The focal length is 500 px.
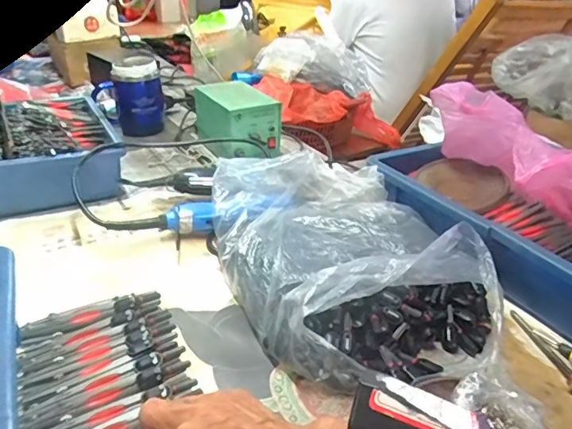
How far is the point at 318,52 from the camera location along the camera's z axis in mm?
1086

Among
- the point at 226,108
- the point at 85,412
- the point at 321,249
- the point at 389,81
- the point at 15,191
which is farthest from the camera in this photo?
the point at 389,81

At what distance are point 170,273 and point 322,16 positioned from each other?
78.7cm

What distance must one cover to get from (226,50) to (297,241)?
0.850m

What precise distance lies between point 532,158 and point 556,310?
6.68 inches

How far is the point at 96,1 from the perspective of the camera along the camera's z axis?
3.788 ft

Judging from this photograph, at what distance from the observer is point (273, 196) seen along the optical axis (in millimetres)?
640

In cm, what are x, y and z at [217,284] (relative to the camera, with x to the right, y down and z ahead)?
(-7.5, 7.6, 54.9)

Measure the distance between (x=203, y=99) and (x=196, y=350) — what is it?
0.487m

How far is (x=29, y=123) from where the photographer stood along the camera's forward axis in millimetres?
690

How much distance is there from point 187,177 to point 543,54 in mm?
683

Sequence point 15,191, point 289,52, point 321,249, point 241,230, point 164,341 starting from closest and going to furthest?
point 164,341
point 321,249
point 241,230
point 15,191
point 289,52

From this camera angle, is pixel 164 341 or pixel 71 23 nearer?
pixel 164 341

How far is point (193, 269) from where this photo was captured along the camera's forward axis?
0.569 metres

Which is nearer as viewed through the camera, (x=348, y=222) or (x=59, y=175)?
(x=348, y=222)

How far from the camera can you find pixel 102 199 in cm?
70.0

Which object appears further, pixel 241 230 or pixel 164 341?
pixel 241 230

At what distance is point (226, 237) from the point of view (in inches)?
22.90

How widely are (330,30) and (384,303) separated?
0.839m

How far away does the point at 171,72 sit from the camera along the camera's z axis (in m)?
1.331

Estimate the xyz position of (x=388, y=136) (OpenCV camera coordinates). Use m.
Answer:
(0.244, -0.186, 1.199)

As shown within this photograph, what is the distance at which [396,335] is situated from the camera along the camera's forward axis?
1.522ft

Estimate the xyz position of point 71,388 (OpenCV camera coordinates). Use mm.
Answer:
(-169, 137, 397)
